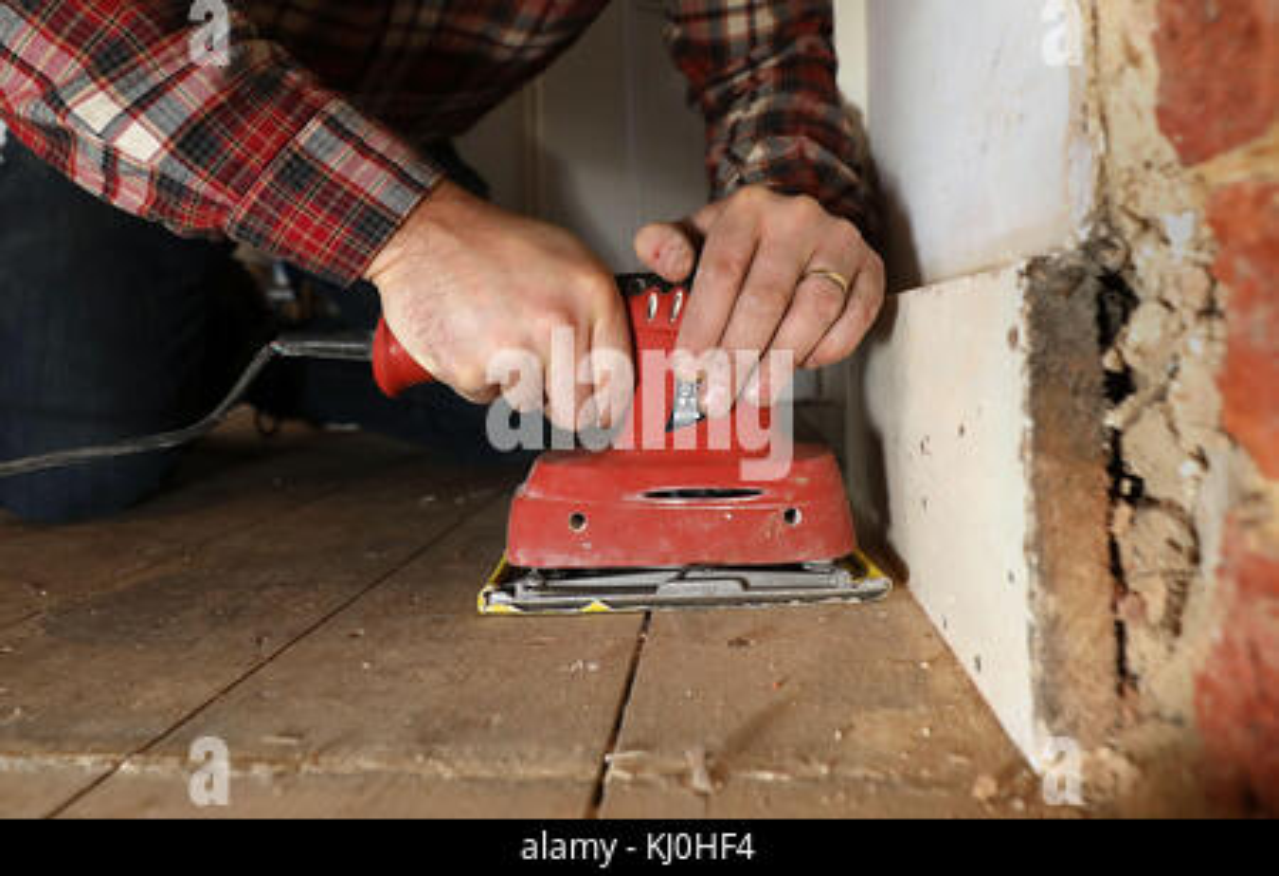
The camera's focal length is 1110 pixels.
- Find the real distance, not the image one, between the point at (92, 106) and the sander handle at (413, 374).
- 7 in
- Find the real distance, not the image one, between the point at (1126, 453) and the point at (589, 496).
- 10 in
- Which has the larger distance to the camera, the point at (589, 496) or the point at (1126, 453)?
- the point at (589, 496)
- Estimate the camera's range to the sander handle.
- 21 in
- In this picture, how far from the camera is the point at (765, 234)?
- 21 in
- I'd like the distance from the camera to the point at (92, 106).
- 19 in
